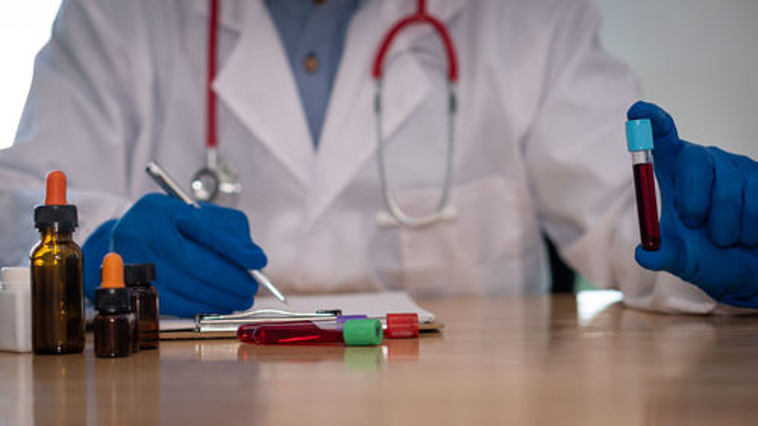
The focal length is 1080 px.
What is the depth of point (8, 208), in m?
0.909
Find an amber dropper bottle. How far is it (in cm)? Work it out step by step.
Pixel: (56, 275)
Edge pixels: (55, 172), (58, 352)
Span in the image = √((58 - 55)² + (352 - 172)²) = 180 px
Actual span ≈ 10.5 cm
Distance from the camera = focal length × actual span / span in the image = 1080 × 10.5 / 180 = 63.0 cm
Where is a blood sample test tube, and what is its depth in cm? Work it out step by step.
Pixel: (313, 332)
Edge pixels: (237, 334), (381, 332)
Span in the image = √((381 - 237)² + (334 - 332)²) = 144 px
Actual span ≈ 8.6 cm
Distance from the camera = focal length × actual span / span in the image = 1080 × 8.6 / 144 = 64.5 cm
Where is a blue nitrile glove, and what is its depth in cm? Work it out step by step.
Pixel: (185, 253)
Edge pixels: (100, 226), (256, 284)
Span in the image = √((256 - 100)² + (284 - 226)²) = 166 px
Actual span ≈ 11.7 cm
Distance from the camera = focal length × actual span / span in the image = 1080 × 11.7 / 166 = 76.1 cm
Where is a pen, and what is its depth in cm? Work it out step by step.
Pixel: (187, 199)
Edge pixels: (147, 164), (285, 302)
Span in the image = √((285 - 147)² + (302 - 164)²) = 195 px
Actual span ≈ 13.4 cm
Distance from the camera = focal length × actual span / span in the image = 1080 × 13.4 / 195 = 74.2 cm
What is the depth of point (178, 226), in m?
0.765
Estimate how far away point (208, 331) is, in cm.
68.2
